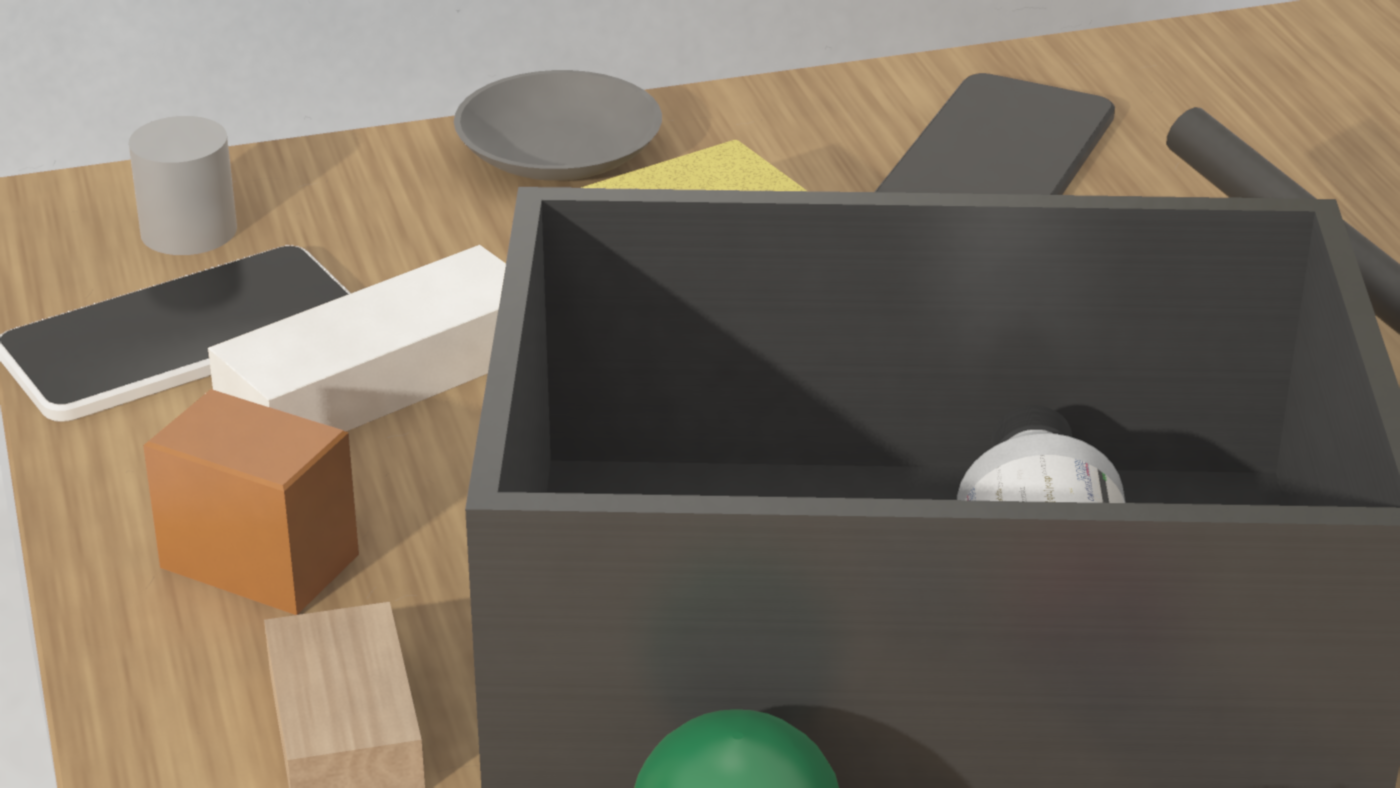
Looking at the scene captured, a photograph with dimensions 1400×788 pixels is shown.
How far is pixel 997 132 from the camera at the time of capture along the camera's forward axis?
1268 mm

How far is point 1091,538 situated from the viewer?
0.833 meters

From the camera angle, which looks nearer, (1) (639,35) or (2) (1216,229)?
(2) (1216,229)

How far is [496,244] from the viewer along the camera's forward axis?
1198 mm

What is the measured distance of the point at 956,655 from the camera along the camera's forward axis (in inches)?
33.87

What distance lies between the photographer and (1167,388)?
1.030 m

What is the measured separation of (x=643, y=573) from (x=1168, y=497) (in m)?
0.275

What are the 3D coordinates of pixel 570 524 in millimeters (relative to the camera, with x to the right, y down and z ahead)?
(-40, 40, 835)

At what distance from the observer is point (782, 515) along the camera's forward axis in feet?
2.727

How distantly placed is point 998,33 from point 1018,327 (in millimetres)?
587

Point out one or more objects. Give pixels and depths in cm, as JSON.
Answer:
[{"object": "block", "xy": [252, 500], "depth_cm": 95.8}]

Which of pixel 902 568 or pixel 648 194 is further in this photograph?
pixel 648 194

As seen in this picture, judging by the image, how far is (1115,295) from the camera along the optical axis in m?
1.008

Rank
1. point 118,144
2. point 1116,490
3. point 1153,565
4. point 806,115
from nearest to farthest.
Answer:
1. point 1153,565
2. point 1116,490
3. point 806,115
4. point 118,144

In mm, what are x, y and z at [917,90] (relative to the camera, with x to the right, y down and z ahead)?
(106, -148, 1320)

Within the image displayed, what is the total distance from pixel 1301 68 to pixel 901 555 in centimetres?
59.3

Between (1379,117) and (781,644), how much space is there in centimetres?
57.2

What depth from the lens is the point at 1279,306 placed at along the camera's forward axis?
39.70 inches
